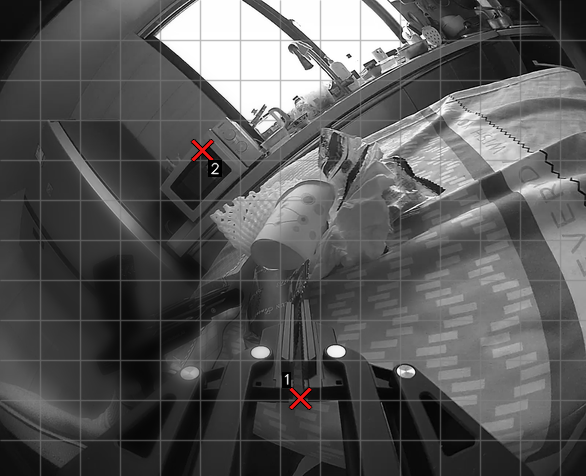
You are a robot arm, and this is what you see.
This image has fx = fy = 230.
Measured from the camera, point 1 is 11.6 cm away.
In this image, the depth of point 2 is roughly 81.5 cm.
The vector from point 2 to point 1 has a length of 95.7 cm.
